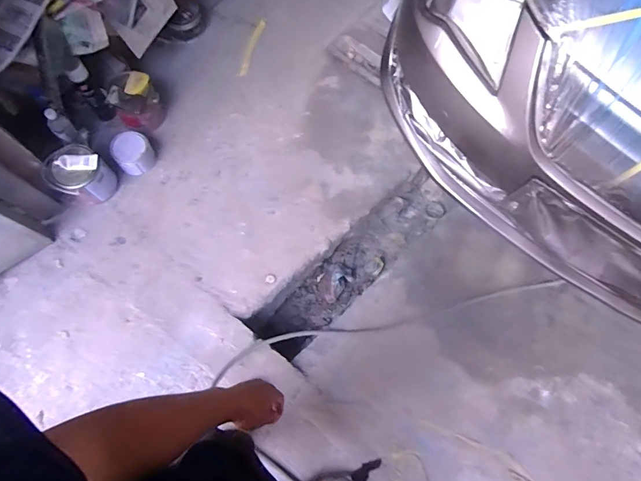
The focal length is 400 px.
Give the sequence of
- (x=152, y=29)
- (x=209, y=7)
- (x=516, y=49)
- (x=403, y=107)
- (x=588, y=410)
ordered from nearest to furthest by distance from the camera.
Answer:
(x=516, y=49), (x=403, y=107), (x=588, y=410), (x=152, y=29), (x=209, y=7)

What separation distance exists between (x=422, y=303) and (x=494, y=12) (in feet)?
2.88

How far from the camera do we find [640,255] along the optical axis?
939mm

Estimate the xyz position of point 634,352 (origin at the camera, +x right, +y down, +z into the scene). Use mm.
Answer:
(1078, 384, 1358)

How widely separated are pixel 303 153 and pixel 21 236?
1035 millimetres

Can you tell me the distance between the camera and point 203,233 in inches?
56.57

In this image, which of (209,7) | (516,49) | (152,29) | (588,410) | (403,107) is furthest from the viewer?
(209,7)

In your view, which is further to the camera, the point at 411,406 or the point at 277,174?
the point at 277,174

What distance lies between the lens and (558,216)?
3.163ft

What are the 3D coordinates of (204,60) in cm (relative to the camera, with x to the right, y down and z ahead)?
(-46.7, -72.5, 159.2)

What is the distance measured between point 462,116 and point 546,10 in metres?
0.51

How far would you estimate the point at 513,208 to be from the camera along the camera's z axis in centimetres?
102.2

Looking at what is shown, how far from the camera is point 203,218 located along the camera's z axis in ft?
4.73

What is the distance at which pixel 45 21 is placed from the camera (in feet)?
3.78

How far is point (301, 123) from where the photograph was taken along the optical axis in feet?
5.47

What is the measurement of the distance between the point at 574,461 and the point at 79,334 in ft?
5.54

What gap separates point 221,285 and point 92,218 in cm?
52.0

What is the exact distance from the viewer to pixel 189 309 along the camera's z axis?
4.550ft

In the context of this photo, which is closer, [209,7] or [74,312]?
[74,312]

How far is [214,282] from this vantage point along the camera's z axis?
141.9 cm

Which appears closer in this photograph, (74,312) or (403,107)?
(403,107)

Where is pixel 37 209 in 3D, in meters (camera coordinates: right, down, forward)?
(-1.029, -0.114, 1.433)

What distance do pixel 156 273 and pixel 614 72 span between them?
54.38 inches
